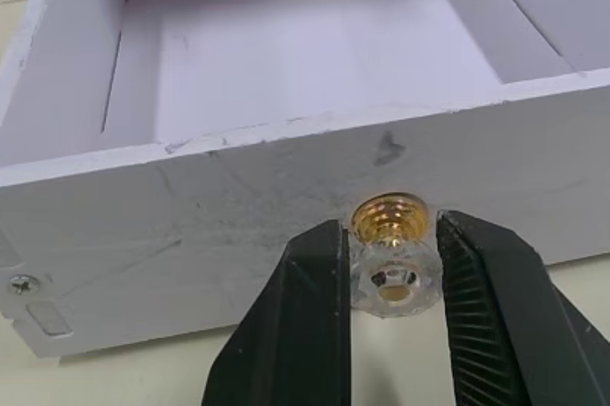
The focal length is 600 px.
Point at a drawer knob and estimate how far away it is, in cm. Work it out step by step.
Position in the image: (392, 259)
Opposite edges: (393, 192), (397, 317)
Apparent size = √((397 − 393)² + (317 − 192)²) = 125 px
True size ≈ 2.2 cm
Depth = focal length × true size / apparent size = 600 × 2.2 / 125 = 10.6 cm
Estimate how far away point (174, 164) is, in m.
0.09
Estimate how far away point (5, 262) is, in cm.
10.1
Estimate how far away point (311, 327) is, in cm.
6.7
